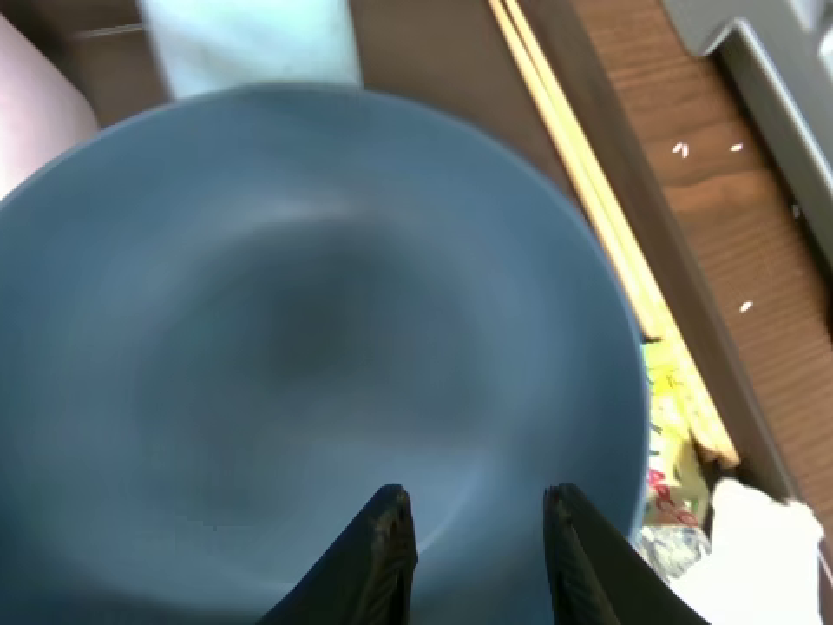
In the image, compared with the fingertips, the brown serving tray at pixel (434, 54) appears higher.
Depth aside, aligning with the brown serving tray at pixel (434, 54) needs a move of 2 cm to the left and 7 cm up.
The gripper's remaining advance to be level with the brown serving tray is 21 cm.
